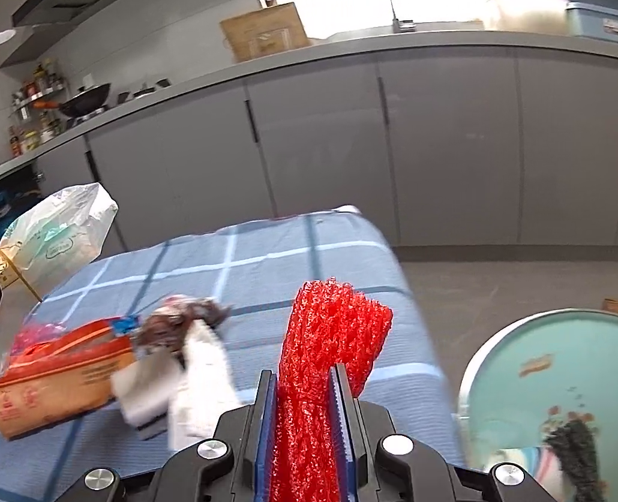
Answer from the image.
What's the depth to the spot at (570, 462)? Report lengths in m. The depth is 0.234 metres.
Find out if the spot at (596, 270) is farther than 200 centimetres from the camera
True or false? False.
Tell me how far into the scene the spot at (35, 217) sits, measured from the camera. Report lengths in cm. The depth is 16.5 centimetres.
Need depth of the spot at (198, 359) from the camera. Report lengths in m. Somewhere near 0.232 metres.
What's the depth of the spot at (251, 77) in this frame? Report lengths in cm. Estimated at 109.4 centimetres.
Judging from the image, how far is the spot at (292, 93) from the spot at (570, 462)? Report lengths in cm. Close to 113.4 centimetres.
